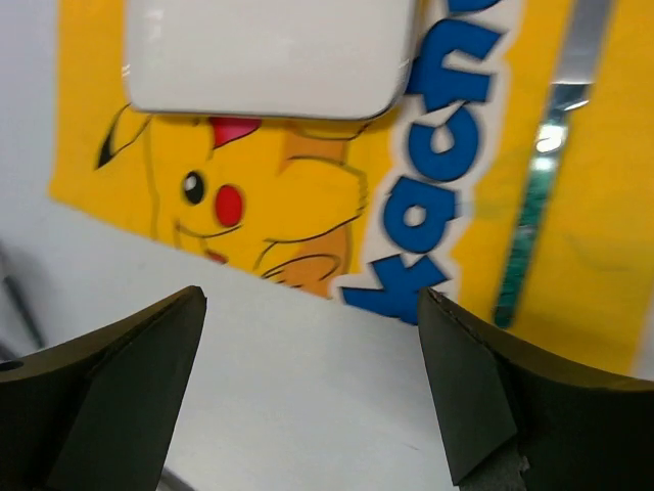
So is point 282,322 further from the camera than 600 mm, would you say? Nope
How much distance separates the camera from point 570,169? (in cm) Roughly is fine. Looks like 21 cm.
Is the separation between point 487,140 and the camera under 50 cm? Yep
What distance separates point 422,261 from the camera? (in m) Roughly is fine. I'd estimate 0.25 m.
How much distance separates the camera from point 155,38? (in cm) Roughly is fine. Around 33 cm.
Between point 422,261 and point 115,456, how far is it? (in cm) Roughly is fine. Estimated: 20 cm.
